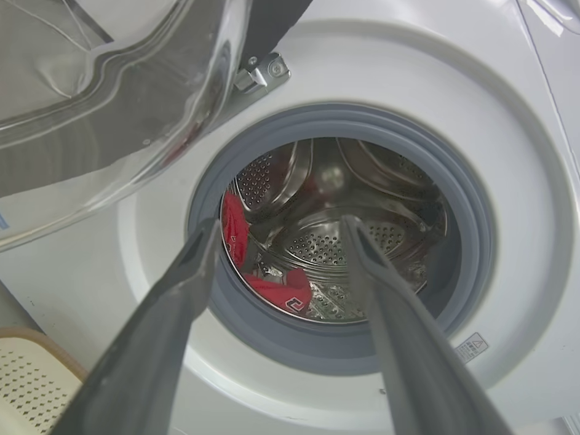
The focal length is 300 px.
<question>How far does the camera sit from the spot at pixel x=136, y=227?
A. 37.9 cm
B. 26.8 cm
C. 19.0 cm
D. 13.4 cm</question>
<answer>A.</answer>
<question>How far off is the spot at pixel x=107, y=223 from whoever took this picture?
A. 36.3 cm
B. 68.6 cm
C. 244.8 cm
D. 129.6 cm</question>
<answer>A.</answer>
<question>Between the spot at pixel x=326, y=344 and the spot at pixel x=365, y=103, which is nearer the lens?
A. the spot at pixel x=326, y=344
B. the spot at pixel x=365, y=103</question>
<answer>B.</answer>
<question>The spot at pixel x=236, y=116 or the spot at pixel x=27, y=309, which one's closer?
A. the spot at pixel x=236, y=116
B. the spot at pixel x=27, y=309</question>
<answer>A.</answer>
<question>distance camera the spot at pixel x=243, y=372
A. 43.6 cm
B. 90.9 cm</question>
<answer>A.</answer>
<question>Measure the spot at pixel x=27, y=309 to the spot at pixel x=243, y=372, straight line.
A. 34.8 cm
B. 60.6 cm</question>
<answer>A.</answer>
